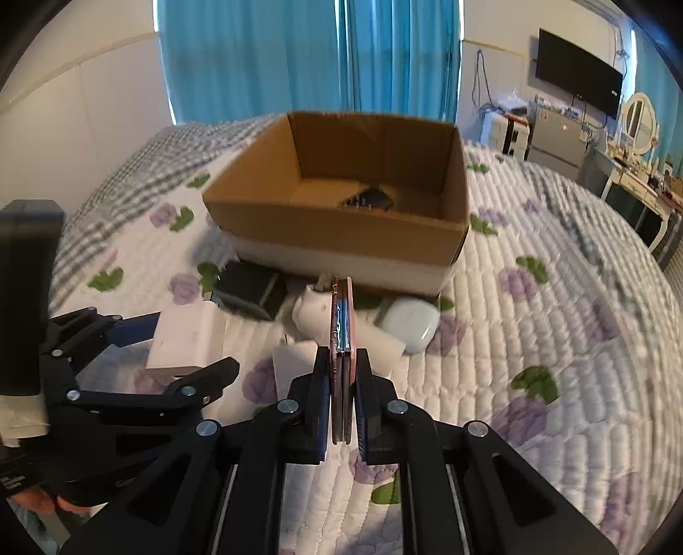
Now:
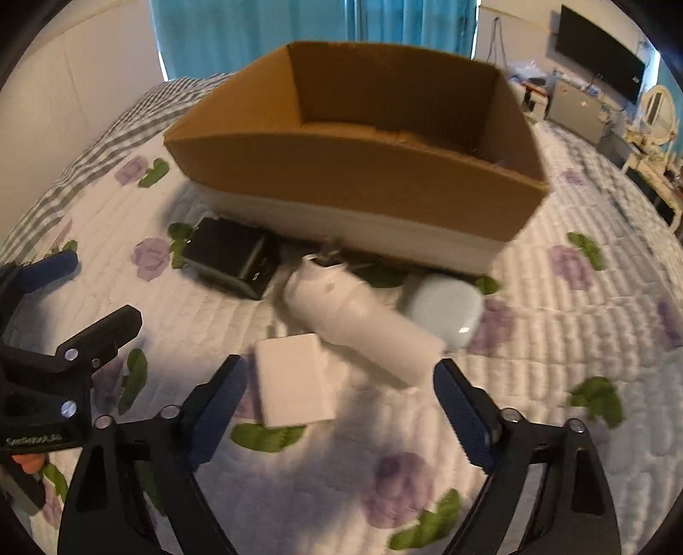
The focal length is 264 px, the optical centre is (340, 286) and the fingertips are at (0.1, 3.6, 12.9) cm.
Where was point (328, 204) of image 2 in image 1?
[322, 249]
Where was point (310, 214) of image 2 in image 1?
[309, 257]
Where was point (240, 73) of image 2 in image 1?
[253, 143]
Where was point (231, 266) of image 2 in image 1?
[251, 296]
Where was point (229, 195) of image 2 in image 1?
[248, 242]
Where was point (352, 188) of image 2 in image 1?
[338, 240]
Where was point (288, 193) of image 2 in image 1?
[295, 244]
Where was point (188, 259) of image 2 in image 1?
[218, 290]
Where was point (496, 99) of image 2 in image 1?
[452, 156]
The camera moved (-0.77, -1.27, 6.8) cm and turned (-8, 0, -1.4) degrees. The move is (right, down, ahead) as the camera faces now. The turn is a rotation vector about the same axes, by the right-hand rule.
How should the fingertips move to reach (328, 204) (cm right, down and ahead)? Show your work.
In image 1: (322, 249)
Lens distortion: small
Without the rotation = (322, 249) rotated by (8, 0, 1.4) degrees = (323, 210)
Shift in y = 210 - 204 = 6 px, too small to triangulate
Depth ~ 13.4 cm
Right of the camera ~ -0.7 cm
Down from the camera ~ -4.3 cm
Offset = (right, down, depth) - fingertips = (-0.7, -4.3, 13.4) - (0.1, 3.6, 12.9) = (-0.8, -7.9, 0.5) cm
If I closed now, would that point be between the fingertips? no
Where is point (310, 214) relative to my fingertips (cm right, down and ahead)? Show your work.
In image 1: (309, 257)
Lens distortion: small
Without the rotation = (309, 257) rotated by (8, 0, 1.4) degrees = (309, 218)
Shift in y = 218 - 214 = 4 px, too small to triangulate
Depth ~ 14.7 cm
Right of the camera = (x - centre x) * depth / focal length = (310 - 340) * 14.7 / 264 = -1.7 cm
Down from the camera = (y - centre y) * depth / focal length = (214 - 286) * 14.7 / 264 = -4.0 cm
Offset = (right, down, depth) - fingertips = (-1.7, -4.0, 14.7) - (0.1, 3.6, 12.9) = (-1.8, -7.6, 1.8) cm
If I closed now, would that point be between the fingertips? no
